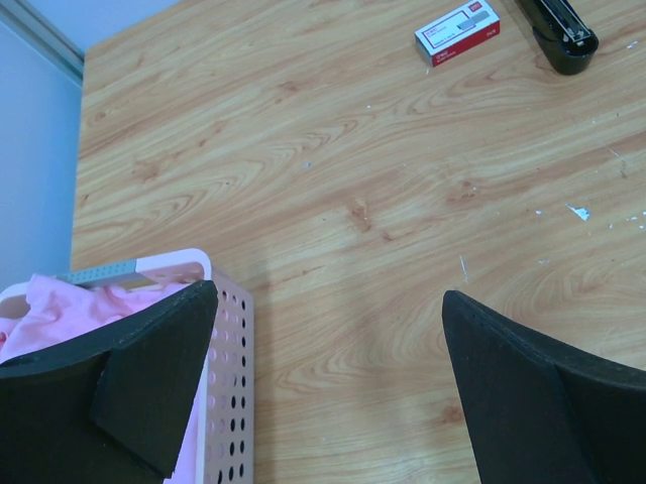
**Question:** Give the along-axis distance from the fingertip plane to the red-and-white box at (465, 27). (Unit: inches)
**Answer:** 12.2

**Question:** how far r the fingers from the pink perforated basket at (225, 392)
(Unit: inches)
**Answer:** 6.3

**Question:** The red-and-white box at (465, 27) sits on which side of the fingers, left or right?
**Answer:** right

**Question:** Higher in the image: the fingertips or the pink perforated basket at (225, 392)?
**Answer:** the fingertips

